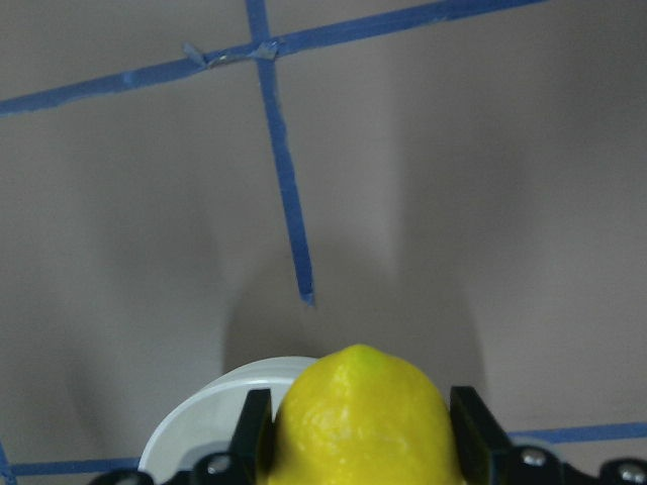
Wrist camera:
Distance from the surface at (101, 47) to the surface at (439, 311)? Answer in a sentence.
The Euclidean distance from the surface at (439, 311) to the surface at (101, 47) measures 24.0 centimeters.
From where this photo was taken, how far away is the surface at (296, 241)? Answer in a sentence.
Measured from the camera, the surface at (296, 241) is 27.0 centimeters away.
I'd like the distance from the camera to the surface at (529, 115). Answer in a sentence.
The distance between the camera and the surface at (529, 115) comes out to 23.8 centimeters.
